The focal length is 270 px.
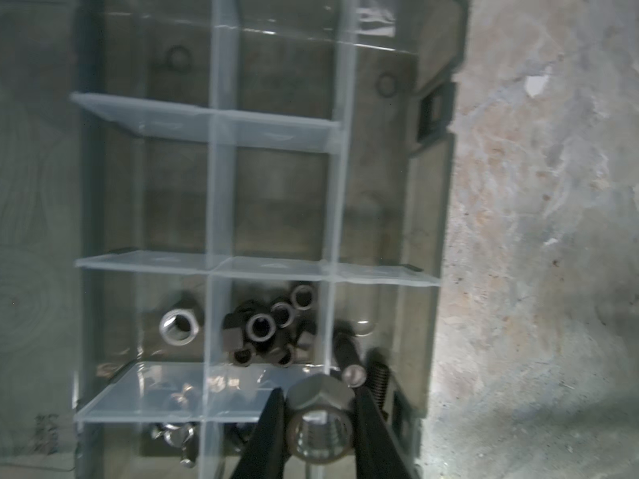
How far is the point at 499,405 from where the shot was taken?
219 millimetres

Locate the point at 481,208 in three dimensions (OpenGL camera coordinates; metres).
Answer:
(0.123, 0.022, -0.207)

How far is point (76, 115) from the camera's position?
174mm

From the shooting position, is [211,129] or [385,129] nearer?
[211,129]

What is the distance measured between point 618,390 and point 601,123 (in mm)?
208

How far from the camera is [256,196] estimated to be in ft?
0.616

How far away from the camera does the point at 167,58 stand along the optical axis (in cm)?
17.7

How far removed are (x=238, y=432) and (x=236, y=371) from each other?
0.044 metres

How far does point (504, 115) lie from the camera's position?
0.670 feet

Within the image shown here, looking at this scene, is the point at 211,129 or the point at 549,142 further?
the point at 549,142

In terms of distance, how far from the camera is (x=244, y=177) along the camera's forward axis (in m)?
0.186

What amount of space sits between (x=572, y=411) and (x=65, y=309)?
0.399 meters

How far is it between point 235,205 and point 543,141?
236 millimetres

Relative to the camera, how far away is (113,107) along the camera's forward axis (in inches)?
5.12

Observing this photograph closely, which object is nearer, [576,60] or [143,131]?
[143,131]

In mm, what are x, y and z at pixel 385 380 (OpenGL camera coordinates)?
(47, -94, -190)

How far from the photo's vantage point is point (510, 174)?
20.8 centimetres

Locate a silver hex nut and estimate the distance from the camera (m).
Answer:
[319, 424], 0.092 m
